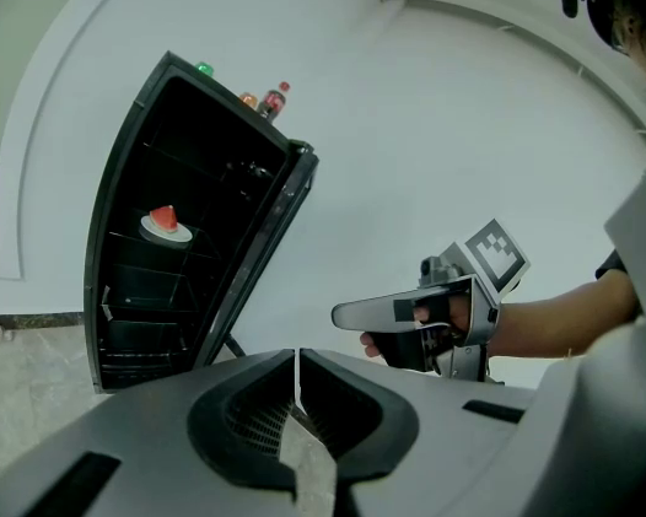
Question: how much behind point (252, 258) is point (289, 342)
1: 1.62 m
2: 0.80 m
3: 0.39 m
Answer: 3

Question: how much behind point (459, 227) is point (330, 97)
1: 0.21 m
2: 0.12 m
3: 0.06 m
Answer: 2

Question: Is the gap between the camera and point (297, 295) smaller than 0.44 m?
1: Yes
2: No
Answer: 2

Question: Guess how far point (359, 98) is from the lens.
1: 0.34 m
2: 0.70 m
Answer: 2

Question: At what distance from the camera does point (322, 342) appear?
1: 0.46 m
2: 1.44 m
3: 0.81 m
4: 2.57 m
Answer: 3

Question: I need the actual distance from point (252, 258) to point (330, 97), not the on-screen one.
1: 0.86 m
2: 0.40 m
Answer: 1

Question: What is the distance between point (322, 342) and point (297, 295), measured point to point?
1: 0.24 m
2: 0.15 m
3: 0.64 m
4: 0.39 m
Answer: 1

